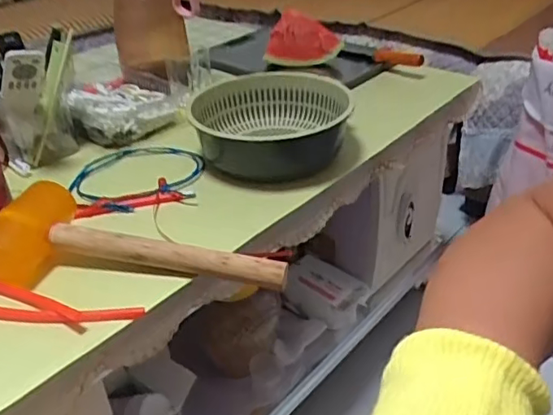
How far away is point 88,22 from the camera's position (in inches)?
66.86

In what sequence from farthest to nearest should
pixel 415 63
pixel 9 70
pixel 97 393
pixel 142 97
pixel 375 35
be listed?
1. pixel 375 35
2. pixel 415 63
3. pixel 142 97
4. pixel 9 70
5. pixel 97 393

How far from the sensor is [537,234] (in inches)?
12.67

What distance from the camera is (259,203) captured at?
720 mm

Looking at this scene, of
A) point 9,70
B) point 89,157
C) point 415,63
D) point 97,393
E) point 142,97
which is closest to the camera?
point 97,393

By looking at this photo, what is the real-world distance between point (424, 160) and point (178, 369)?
57.7cm

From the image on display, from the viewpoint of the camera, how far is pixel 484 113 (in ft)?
4.427

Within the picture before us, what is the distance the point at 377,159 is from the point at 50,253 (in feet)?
1.512

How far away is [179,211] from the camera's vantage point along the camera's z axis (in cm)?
71.0

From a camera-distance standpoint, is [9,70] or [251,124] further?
[251,124]

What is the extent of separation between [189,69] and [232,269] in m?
0.500

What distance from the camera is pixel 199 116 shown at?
83.4cm

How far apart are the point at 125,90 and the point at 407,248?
60.3 cm

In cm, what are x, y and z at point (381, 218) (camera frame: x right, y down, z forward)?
(17.8, 1.9, 94.2)

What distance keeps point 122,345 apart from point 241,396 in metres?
0.370

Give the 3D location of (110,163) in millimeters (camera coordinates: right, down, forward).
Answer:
(-234, -62, 783)

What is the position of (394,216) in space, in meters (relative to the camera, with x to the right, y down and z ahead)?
(0.207, 0.015, 0.972)

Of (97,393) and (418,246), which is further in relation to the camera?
(418,246)

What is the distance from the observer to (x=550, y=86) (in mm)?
1014

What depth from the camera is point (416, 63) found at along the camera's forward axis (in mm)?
1054

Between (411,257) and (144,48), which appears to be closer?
(144,48)

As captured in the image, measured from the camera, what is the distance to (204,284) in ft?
1.924

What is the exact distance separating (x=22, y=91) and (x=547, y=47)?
0.931 metres
